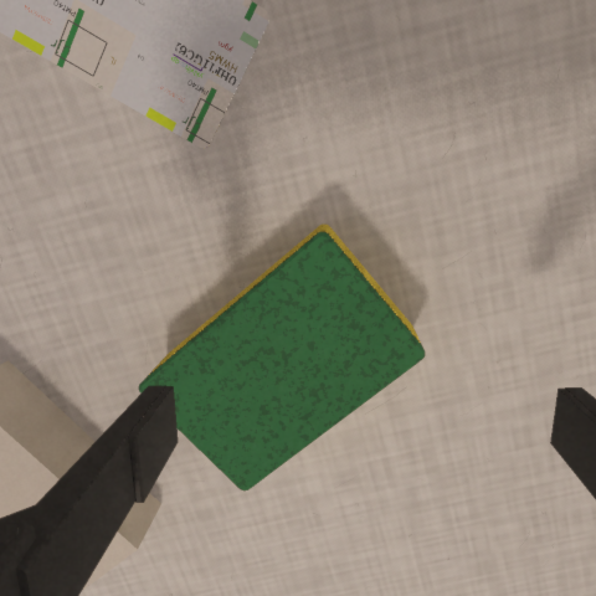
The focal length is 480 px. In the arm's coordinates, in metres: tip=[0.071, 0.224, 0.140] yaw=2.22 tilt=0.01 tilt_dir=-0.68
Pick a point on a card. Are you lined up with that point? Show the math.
Card: at (147, 51)
Going straight down, the gripper lands at: (359, 358)
Offset right in the image ≈ -0.079 m
Offset up in the image ≈ 0.106 m
Image right, in the arm's axes = (cos(yaw), sin(yaw)) = (cos(2.22), sin(2.22)) = (-0.605, 0.797)
Image up, in the arm's axes = (-sin(yaw), cos(yaw)) = (-0.797, -0.605)
Move = offset right × image right + offset up × image up = -0.079 × (-0.605, 0.797) + 0.106 × (-0.797, -0.605) = (-0.037, -0.127) m
Target = tip + move = (0.071, 0.224) + (-0.037, -0.127) = (0.034, 0.097) m
Length of the move = √((-0.037)² + (-0.127)²) = 0.132 m
Lined up (within 0.02 m)? 0.132 ≥ 0.02, so no
